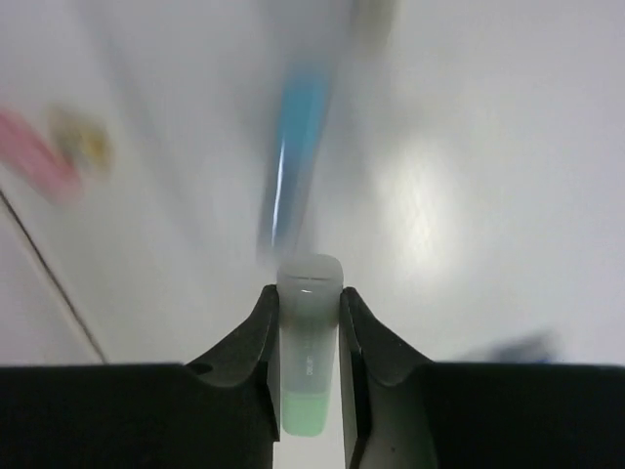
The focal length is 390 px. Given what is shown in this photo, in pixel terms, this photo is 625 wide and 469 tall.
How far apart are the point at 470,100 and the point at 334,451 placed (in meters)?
0.294

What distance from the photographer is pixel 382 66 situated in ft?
0.722

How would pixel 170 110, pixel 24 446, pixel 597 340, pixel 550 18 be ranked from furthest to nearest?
pixel 597 340
pixel 170 110
pixel 550 18
pixel 24 446

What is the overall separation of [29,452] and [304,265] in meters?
0.111

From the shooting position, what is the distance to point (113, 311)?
0.299m

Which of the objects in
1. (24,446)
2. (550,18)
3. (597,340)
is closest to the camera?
(24,446)

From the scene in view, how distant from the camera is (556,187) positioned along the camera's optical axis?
0.769 feet

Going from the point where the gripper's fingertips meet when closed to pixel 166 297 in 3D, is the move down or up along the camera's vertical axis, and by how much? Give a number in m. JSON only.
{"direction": "down", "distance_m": 0.022}

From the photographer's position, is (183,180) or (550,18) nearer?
(550,18)

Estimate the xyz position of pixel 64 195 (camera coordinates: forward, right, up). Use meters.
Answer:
(0.263, -0.176, 0.030)

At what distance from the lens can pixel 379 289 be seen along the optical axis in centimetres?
27.0

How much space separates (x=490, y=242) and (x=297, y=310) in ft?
0.547

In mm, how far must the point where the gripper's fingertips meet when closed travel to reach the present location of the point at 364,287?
127

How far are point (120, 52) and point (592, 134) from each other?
286 mm

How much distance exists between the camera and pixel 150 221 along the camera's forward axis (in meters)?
0.269

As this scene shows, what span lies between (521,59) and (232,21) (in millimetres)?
165

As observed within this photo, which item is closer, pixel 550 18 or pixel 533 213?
pixel 550 18

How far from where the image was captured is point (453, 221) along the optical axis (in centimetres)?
24.8

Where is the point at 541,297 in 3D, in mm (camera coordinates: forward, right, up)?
(261, 152, -40)

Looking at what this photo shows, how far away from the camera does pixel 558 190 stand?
235 mm

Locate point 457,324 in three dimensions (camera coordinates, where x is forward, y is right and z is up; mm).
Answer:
(274, 99, -61)

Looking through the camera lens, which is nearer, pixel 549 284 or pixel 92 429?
pixel 92 429

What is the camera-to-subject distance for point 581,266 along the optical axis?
251mm

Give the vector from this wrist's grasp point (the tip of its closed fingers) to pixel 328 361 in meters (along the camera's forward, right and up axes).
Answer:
(0.002, 0.006, -0.026)

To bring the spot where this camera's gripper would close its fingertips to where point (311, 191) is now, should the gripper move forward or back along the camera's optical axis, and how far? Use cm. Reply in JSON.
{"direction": "forward", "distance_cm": 10.1}

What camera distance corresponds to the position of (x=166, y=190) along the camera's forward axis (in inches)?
10.23

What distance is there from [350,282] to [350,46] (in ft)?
0.492
